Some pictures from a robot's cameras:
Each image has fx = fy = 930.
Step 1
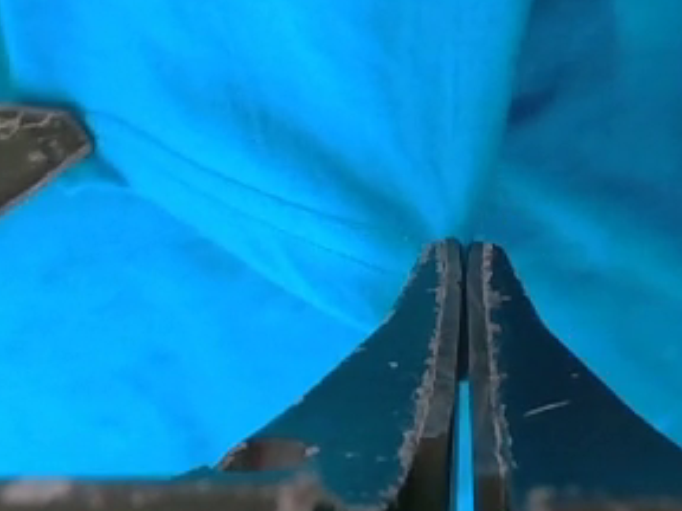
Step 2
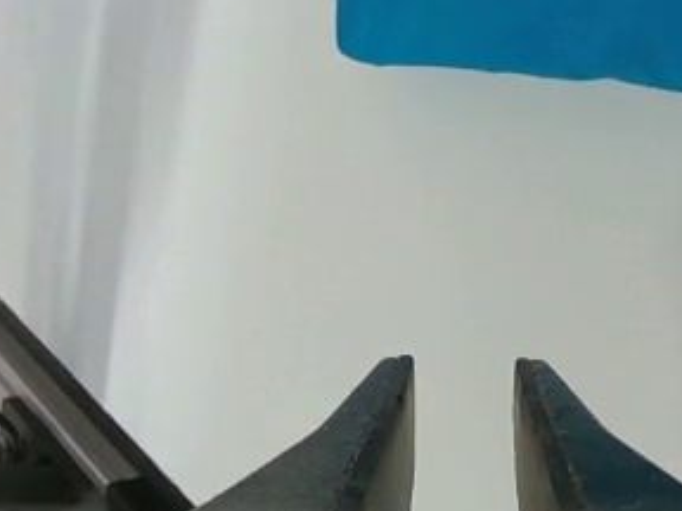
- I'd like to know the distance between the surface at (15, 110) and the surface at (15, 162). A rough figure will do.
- 4 cm
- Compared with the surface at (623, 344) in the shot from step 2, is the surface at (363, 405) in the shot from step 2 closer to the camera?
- yep
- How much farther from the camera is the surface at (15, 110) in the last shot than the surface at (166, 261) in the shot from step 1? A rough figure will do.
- 40 cm
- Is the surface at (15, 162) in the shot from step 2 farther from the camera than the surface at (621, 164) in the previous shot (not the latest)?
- yep
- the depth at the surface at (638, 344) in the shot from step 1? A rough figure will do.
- 18 cm
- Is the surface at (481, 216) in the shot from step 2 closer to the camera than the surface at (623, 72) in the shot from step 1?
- nope
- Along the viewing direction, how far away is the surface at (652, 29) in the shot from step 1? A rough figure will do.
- 18 cm
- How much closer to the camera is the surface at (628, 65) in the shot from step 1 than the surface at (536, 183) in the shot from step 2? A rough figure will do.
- 11 cm
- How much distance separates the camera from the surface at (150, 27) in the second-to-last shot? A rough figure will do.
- 26 cm
